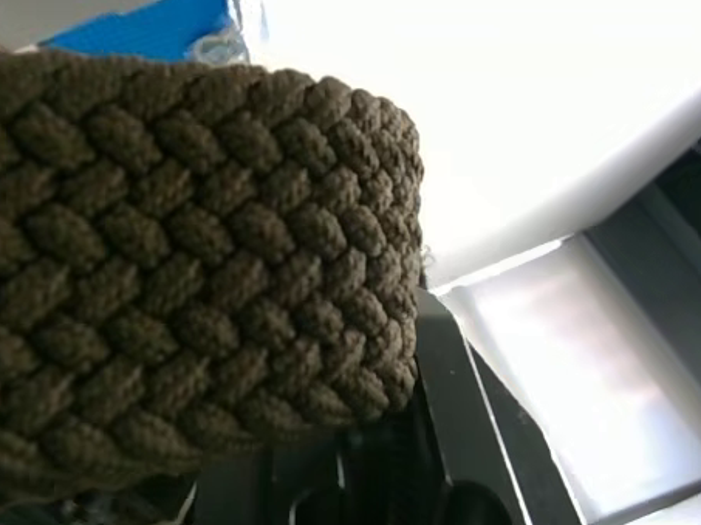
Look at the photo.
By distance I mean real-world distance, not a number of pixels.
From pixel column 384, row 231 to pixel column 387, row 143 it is 0.4 in.
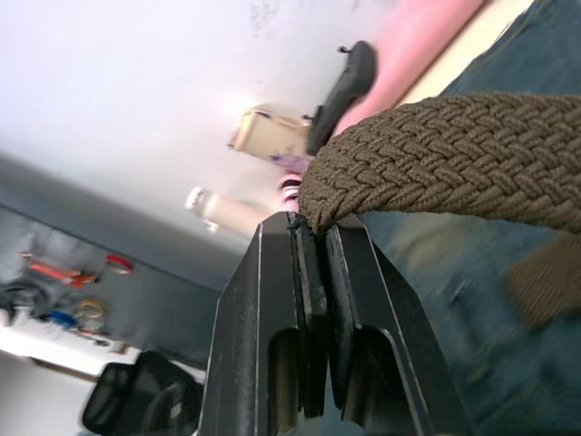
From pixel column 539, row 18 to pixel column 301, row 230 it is 11.1 in.
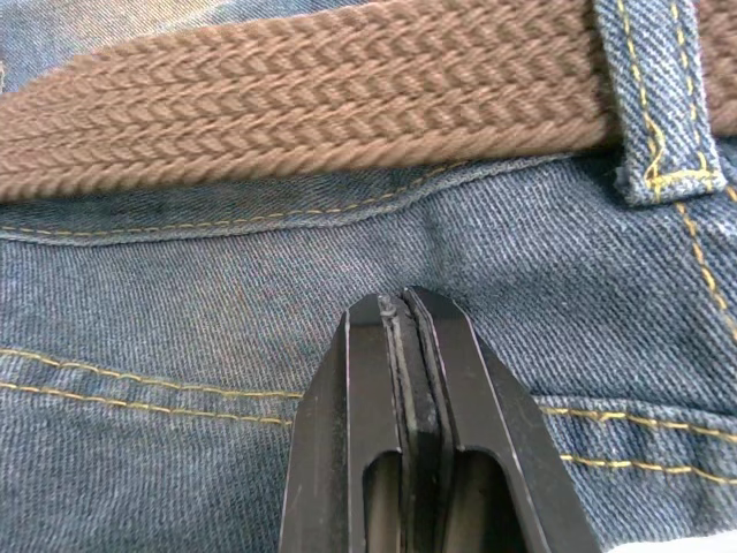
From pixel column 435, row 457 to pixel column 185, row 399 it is 2.3 in.
